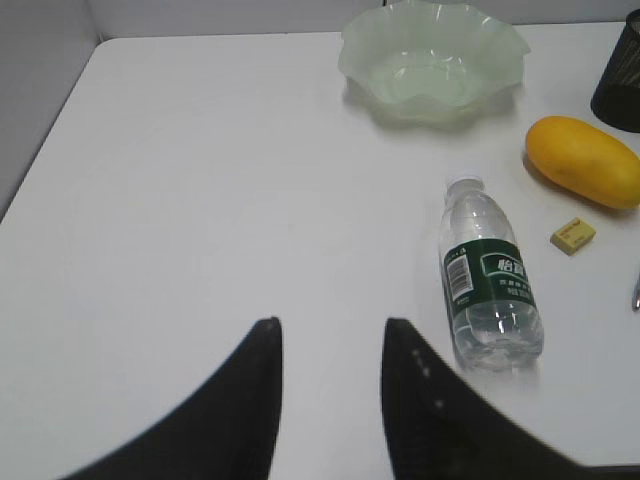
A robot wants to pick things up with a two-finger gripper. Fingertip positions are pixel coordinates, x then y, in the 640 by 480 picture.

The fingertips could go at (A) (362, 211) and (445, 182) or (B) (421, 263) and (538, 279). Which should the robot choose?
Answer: B

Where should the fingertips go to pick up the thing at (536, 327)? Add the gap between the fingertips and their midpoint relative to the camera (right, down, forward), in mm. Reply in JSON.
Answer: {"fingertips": [[428, 258], [524, 258]], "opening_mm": 77, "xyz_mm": [126, 29, 399]}

